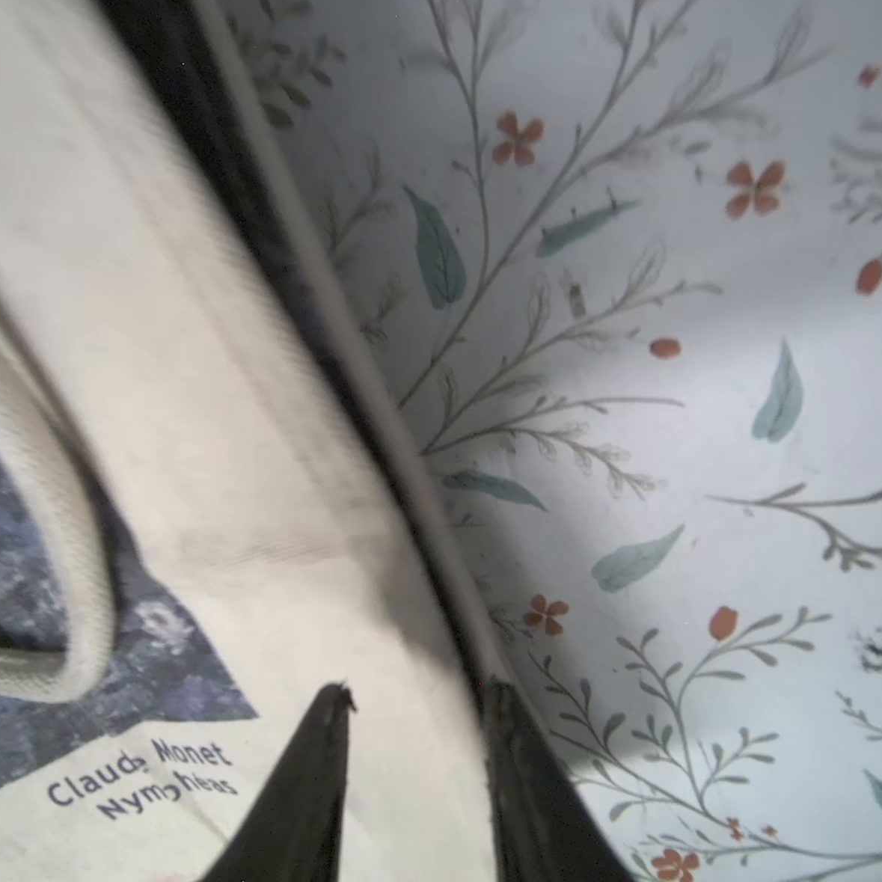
Query: Does the bag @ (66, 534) lie left or right of the jaws?
Result: left
Query: Gripper frame: the bag's up/down offset from the tool axis in metres?
Result: up 0.008
Query: Going 0.02 metres along the direction the fingers point: short of the bag still? Reply YES or NO.
Result: YES
